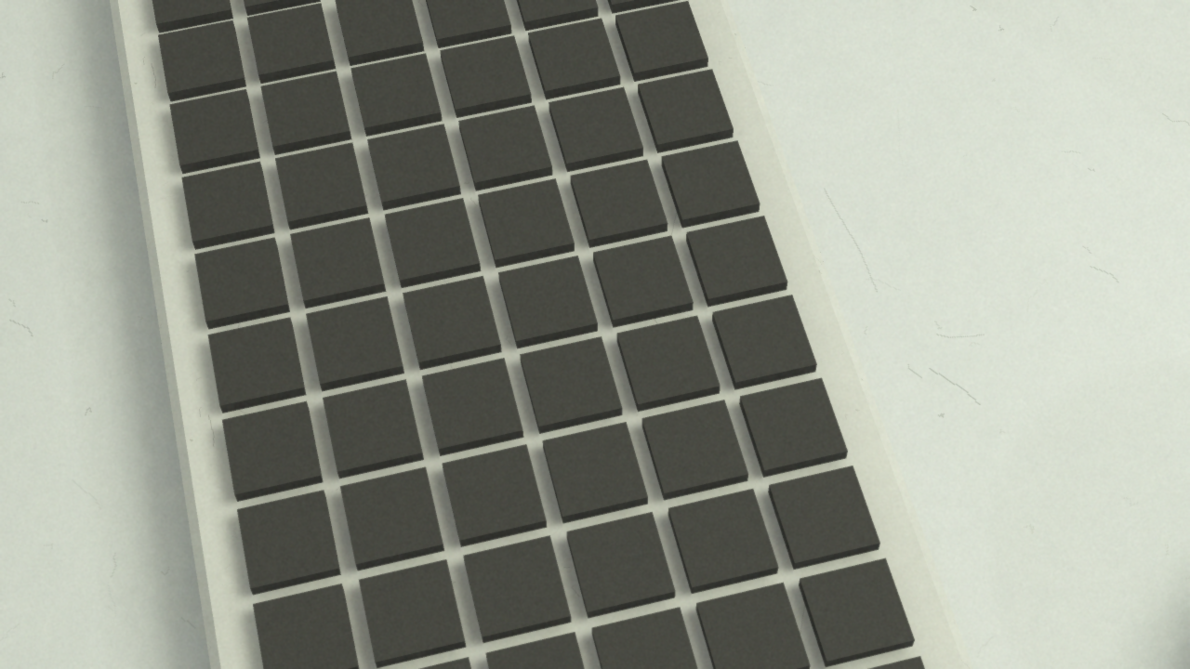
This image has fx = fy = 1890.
Seen from the camera, which is farther off, the surface at (x=432, y=407) or the surface at (x=860, y=56)?
(A) the surface at (x=432, y=407) (B) the surface at (x=860, y=56)
Answer: (B)
How far does the camera sit from the surface at (x=958, y=310)?
(A) 66.3 in (B) 139.1 in (C) 15.1 in (D) 31.6 in
Answer: (C)
For the surface at (x=879, y=156) and the surface at (x=658, y=493), how much farther from the camera is the first?
(A) 6.6 in (B) 3.8 in (C) 2.2 in (D) 1.3 in
Answer: (C)
how far away is the surface at (x=818, y=422) from the camera in this shot
(A) 22.6 in (B) 13.8 in
Answer: (B)
i need the depth for the surface at (x=1047, y=295)
(A) 62.1 in (B) 30.6 in (C) 7.5 in (D) 15.1 in
Answer: (D)
